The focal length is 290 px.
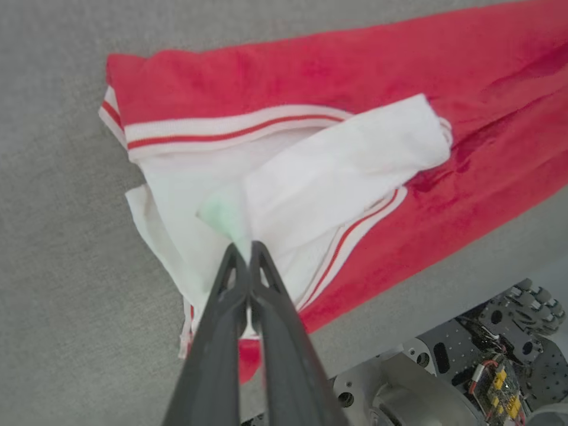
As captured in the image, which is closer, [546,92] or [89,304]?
[89,304]

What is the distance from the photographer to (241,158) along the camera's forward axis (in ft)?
0.51

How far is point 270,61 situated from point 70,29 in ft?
0.36

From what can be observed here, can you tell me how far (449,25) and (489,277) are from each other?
0.617 feet

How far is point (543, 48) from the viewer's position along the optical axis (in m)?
0.21

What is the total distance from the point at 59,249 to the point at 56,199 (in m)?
0.03

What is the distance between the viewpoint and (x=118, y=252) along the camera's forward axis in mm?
156

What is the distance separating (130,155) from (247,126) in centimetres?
6.2

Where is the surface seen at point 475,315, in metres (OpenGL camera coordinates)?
(0.338, -0.181, -0.552)

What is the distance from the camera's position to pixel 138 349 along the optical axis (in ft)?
0.56

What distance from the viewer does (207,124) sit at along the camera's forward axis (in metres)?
0.15

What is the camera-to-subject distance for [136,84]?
13.5 centimetres

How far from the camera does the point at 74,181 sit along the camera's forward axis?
0.471ft

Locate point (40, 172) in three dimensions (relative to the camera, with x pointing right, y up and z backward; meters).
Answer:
(-0.130, 0.022, -0.138)

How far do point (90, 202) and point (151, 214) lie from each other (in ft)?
0.12

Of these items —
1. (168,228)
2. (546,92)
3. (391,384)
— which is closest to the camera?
(168,228)

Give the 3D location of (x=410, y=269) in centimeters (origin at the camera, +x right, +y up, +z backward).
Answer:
(8.8, -3.9, -21.6)

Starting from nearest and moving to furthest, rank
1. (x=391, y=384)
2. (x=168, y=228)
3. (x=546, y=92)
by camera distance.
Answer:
1. (x=168, y=228)
2. (x=546, y=92)
3. (x=391, y=384)

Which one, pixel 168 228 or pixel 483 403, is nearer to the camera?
pixel 168 228

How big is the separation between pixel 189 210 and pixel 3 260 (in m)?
0.11

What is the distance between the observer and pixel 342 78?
169mm

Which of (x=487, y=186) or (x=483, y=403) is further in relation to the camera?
(x=483, y=403)

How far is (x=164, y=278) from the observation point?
0.548 ft
